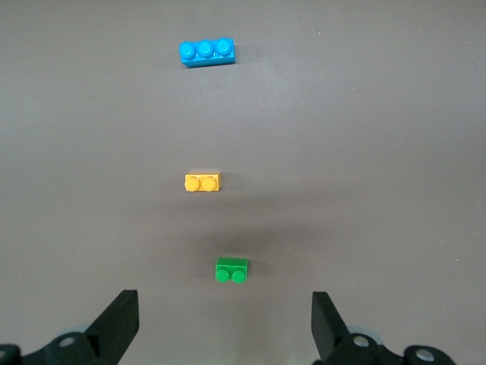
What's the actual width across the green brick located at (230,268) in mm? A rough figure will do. 43 mm
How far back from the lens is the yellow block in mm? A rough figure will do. 549 mm
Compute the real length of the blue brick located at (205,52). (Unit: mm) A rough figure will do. 94 mm
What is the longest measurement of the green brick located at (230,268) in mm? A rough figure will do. 63 mm
